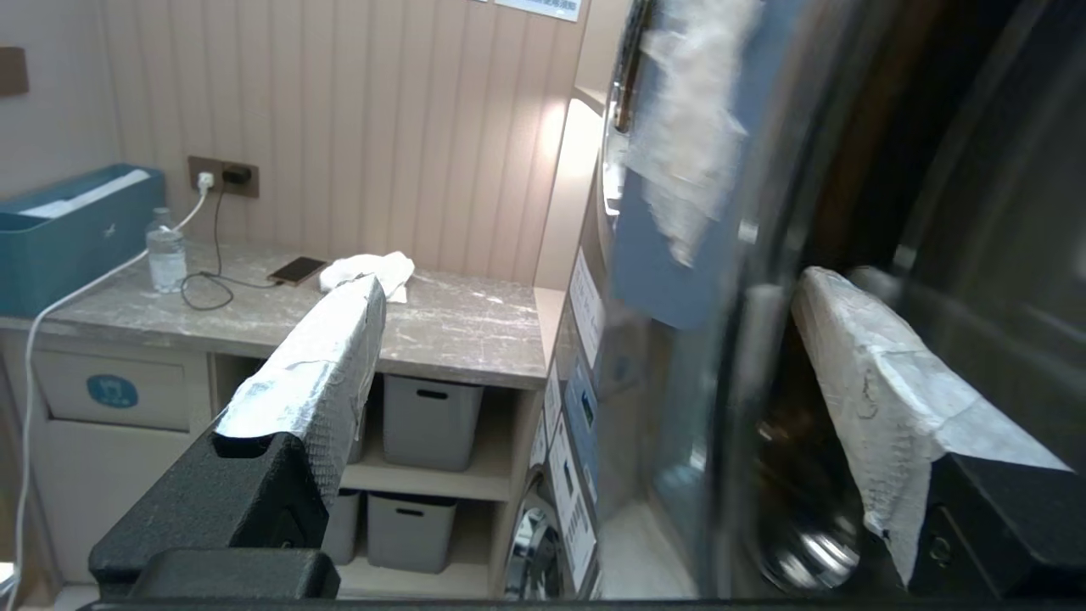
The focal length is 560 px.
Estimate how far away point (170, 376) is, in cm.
120.4
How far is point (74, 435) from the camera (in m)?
1.242
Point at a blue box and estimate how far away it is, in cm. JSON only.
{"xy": [68, 232], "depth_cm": 113.6}
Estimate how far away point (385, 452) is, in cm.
151.4
